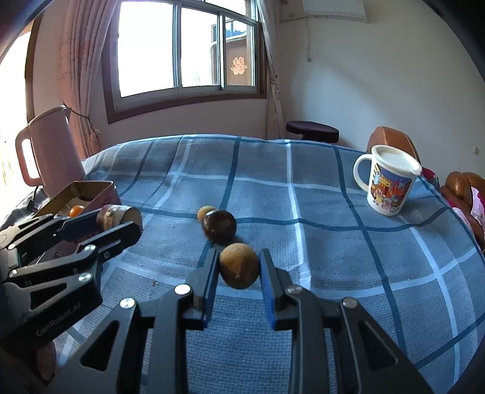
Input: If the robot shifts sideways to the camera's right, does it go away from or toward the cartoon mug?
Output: toward
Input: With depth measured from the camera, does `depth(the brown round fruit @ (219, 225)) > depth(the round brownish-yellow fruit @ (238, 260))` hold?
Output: yes
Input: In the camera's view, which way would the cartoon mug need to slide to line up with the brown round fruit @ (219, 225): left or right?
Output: left
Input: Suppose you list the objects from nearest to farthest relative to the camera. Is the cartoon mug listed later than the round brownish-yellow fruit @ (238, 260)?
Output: yes
